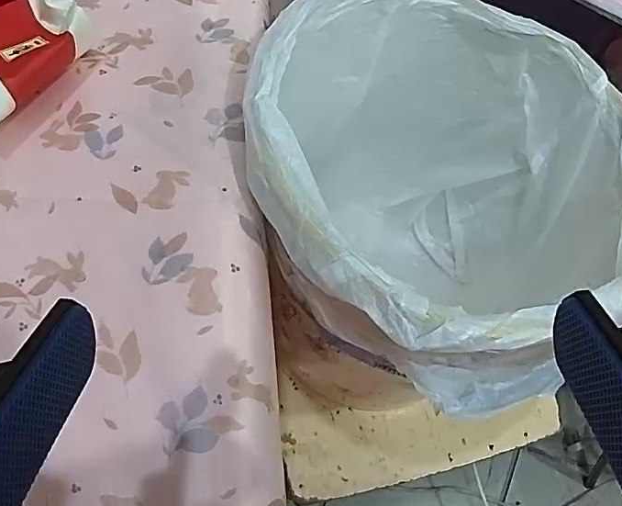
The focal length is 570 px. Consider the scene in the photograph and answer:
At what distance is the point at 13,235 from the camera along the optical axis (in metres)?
0.25

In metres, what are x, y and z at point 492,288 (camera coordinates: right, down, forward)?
(0.146, 0.032, 0.447)

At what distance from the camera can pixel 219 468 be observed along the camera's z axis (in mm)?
215

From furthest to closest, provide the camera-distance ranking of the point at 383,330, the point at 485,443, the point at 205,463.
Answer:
the point at 485,443
the point at 383,330
the point at 205,463

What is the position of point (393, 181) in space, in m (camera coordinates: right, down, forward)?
(0.073, -0.063, 0.499)

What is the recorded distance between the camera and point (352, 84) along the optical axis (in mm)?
392

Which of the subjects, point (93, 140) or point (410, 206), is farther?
point (410, 206)

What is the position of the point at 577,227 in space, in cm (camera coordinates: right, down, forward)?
(18.1, -1.2, 35.8)

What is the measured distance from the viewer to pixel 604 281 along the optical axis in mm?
291

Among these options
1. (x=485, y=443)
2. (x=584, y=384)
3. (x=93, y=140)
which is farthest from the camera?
(x=485, y=443)

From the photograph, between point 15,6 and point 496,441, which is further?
point 496,441

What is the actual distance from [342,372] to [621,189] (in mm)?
243

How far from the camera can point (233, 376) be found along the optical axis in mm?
234

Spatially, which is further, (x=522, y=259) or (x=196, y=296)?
(x=522, y=259)

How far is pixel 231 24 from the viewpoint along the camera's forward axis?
33.3cm

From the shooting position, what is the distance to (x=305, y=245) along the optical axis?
0.25 m

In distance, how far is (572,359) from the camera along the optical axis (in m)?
0.10

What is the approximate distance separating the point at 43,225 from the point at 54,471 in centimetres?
11.6

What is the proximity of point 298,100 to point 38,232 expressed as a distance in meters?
0.18

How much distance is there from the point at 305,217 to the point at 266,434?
0.10 m

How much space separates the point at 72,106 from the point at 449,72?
0.877 feet

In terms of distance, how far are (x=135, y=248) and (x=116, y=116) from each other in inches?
3.23

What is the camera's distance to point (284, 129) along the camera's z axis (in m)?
0.27
